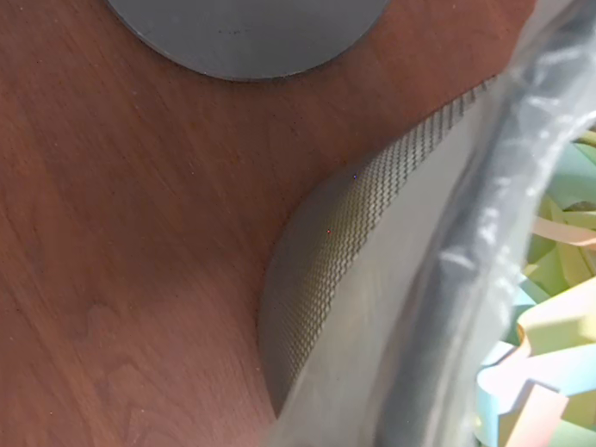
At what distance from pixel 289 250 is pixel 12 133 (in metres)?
0.15

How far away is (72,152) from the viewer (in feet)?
1.00

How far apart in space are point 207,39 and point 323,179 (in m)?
0.10

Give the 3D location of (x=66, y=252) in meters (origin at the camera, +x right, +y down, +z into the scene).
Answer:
(-0.120, 0.012, 0.307)

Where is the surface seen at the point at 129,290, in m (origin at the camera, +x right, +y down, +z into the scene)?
(-0.089, 0.031, 0.315)

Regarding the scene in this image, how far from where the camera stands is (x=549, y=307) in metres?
0.20

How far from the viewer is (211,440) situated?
1.070 ft

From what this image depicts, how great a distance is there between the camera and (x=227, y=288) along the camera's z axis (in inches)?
12.82

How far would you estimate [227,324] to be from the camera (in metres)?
0.33

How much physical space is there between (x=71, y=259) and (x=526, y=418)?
22.6cm

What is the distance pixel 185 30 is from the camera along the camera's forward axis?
0.31 m

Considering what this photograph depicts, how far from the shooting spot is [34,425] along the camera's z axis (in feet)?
1.01

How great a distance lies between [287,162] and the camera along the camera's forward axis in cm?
33.1

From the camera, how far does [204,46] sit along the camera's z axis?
0.31 metres

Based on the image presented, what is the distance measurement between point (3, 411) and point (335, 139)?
0.711 ft

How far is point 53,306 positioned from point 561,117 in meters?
0.28

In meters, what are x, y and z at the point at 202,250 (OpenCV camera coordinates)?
(-0.052, 0.012, 0.322)
